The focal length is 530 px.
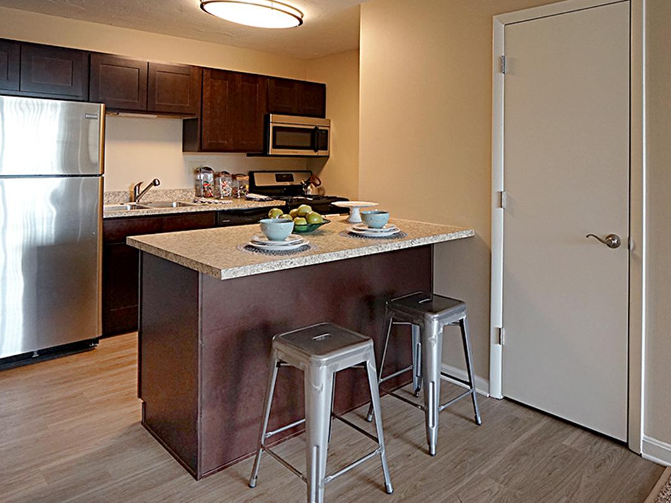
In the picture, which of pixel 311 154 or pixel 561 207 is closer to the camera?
pixel 561 207

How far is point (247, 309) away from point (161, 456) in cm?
76

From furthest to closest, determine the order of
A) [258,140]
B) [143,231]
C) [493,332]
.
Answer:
[258,140]
[143,231]
[493,332]

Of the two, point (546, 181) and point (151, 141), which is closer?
point (546, 181)

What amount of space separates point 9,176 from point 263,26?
183 cm

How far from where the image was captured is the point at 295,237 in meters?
2.44

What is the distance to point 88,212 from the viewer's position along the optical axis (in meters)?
3.50

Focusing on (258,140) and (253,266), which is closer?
(253,266)

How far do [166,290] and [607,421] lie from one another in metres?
2.14

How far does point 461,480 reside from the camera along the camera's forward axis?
2175mm

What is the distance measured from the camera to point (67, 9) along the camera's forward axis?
12.1 ft

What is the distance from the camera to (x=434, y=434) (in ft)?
7.76

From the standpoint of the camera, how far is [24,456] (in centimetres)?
230

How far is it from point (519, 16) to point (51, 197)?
2.94 meters

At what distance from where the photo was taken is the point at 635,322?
235 cm

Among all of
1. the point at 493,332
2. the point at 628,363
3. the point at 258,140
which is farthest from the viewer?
the point at 258,140

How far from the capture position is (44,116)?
324 centimetres

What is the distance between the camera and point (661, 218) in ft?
7.37

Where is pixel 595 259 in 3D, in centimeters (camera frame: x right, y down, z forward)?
(122, 4, 248)

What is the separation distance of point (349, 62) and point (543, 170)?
287 cm

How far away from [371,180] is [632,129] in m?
1.67

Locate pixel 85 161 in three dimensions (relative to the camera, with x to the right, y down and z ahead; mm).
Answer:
(-1641, -593, 3446)

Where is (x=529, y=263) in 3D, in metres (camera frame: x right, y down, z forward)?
(1.01, 0.06, 2.75)
